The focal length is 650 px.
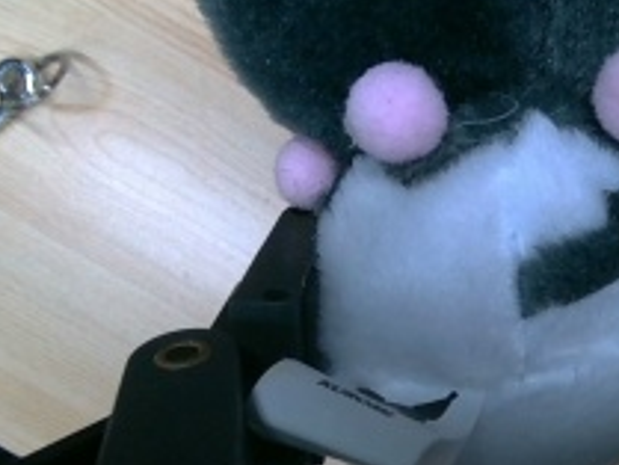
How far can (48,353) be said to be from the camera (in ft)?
0.944

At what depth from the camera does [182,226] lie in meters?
0.267

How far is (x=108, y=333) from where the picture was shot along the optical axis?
0.280 m

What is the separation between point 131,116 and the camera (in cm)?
26.8

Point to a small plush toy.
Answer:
(499,205)

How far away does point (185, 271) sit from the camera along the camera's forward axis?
26.8cm

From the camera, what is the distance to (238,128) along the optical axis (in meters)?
0.256

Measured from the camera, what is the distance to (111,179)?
273 millimetres

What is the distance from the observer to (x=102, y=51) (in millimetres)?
269

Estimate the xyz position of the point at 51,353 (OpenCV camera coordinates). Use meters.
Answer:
(-0.103, 0.050, 0.287)
